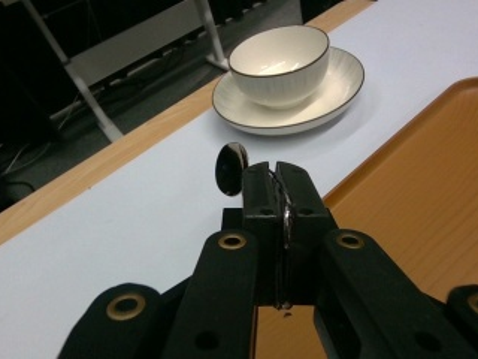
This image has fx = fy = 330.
- Quick one: is the bowl under 240mm wide?
- Yes
- Compute the depth of the bowl in camera coordinates.
- Approximately 410mm
- So how far away from us is the matching white saucer in this picture?
- Approximately 386mm
- How far is the matching white saucer at column 275, row 117 from the bowl at column 278, row 62?
- Approximately 79mm
